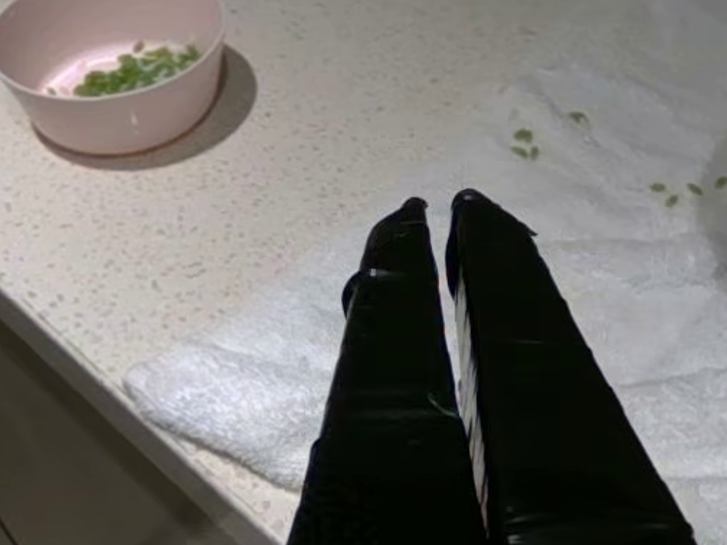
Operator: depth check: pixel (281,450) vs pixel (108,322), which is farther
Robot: pixel (108,322)
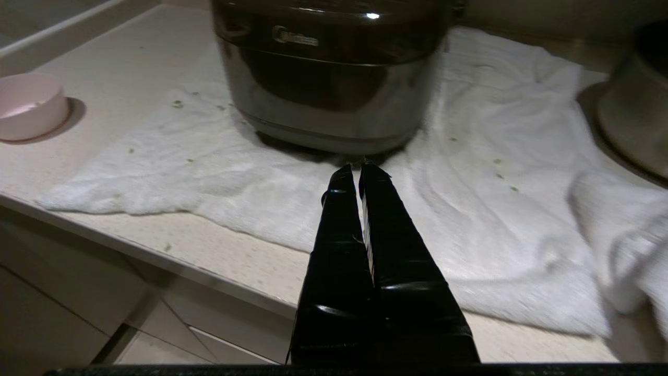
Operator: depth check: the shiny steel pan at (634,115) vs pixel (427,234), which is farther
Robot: the shiny steel pan at (634,115)
